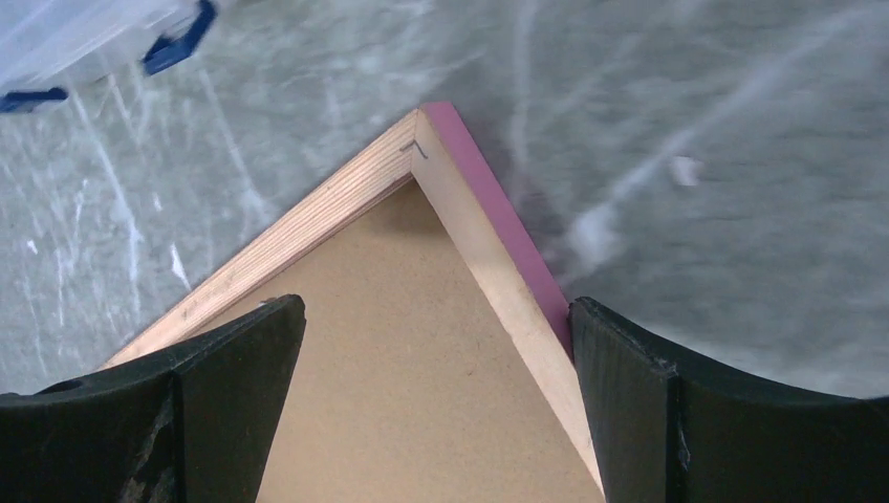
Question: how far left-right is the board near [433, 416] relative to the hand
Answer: Left by 0.003 m.

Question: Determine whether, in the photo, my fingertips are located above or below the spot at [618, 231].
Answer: Below.

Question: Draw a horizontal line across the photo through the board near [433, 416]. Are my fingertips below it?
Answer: No.

